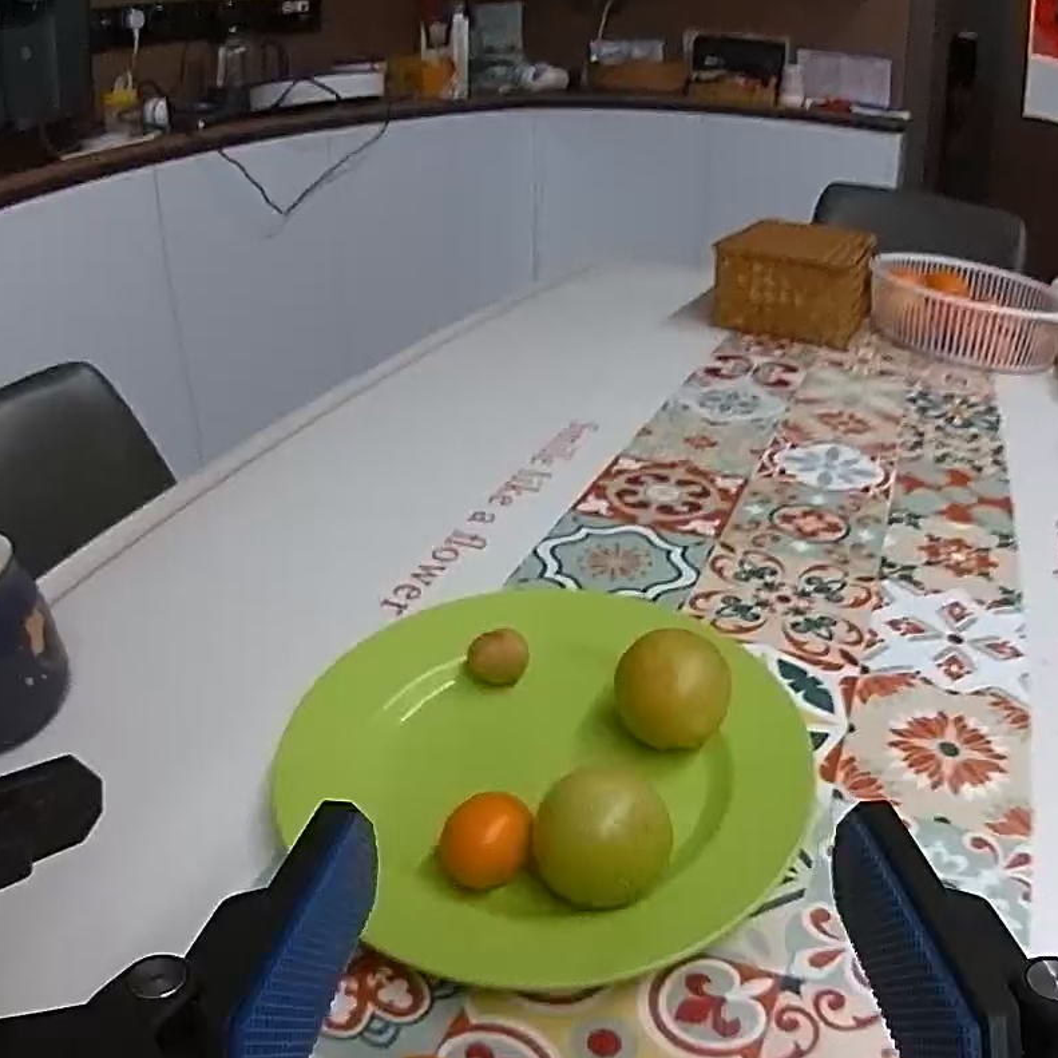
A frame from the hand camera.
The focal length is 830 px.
Prompt: Is a small cleared corner of the counter enough for the plate at column 395, row 733 if it's enough for the round brown fruit at column 670, row 680? Return JSON.
Response: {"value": "no"}

Prompt: If a gripper carried one of them right in front of its camera, which would leave less of the scene visible, the large green fruit at column 603, row 836 or the plate at column 395, row 733? Return JSON.
Response: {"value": "the plate"}

